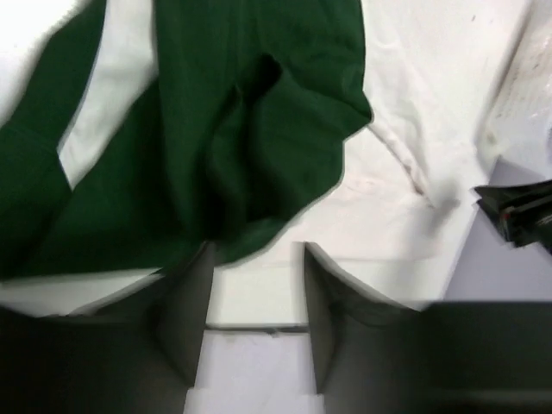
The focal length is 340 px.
Q: Would you say the green cloth near (216, 129) is left or right of the gripper?
A: That's left.
Q: Project the fingertip-to-green cloth near (216, 129) vector onto the approach axis: how long is it?
A: 114 mm or so.
